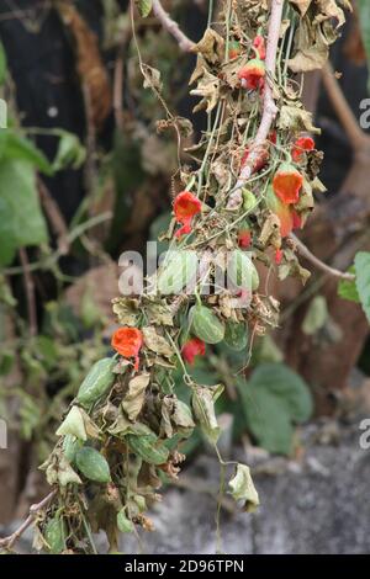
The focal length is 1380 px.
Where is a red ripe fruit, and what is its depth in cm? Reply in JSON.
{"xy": [185, 211], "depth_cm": 114.2}
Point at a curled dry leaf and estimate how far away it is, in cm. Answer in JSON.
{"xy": [244, 488], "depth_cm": 113.8}
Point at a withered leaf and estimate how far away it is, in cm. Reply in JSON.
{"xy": [206, 410], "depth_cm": 113.6}
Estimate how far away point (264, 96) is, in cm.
117.8
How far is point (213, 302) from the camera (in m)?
1.11
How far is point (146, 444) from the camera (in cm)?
113.2
